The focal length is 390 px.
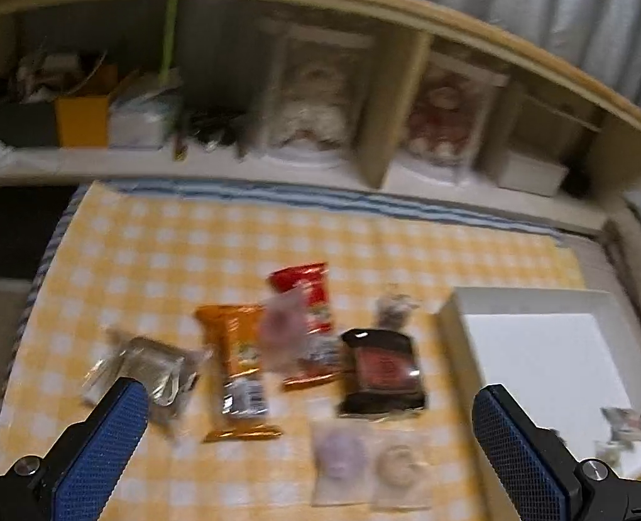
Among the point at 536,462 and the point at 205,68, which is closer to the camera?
the point at 536,462

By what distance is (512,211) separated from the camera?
2.184ft

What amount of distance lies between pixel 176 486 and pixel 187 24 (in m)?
0.72

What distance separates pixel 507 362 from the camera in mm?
439

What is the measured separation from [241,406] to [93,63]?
0.60 meters

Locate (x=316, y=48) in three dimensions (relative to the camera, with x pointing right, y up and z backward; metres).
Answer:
(-0.003, 0.305, -0.524)

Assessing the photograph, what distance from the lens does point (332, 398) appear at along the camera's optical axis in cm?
36.1

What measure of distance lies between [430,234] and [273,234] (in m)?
0.22

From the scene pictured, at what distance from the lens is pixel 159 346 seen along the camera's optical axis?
317mm

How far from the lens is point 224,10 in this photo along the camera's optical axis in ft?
2.04

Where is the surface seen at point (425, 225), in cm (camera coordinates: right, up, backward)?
(14.7, 4.9, -55.4)

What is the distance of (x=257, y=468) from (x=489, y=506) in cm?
22.0

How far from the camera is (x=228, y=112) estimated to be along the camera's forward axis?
68.7cm

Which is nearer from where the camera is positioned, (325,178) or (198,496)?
(198,496)

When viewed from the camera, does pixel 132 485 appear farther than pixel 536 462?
Yes

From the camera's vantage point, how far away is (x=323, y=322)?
1.288 ft

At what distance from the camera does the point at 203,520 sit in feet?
0.83

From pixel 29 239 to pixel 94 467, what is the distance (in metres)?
0.71

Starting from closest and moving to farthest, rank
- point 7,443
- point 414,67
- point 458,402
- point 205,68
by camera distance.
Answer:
point 7,443, point 458,402, point 414,67, point 205,68

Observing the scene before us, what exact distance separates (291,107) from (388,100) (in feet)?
0.48

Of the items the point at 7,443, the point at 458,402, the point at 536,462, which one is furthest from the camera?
the point at 458,402

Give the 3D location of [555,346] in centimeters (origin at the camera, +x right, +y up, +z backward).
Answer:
(32.1, -11.4, -47.3)

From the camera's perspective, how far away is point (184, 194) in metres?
0.49
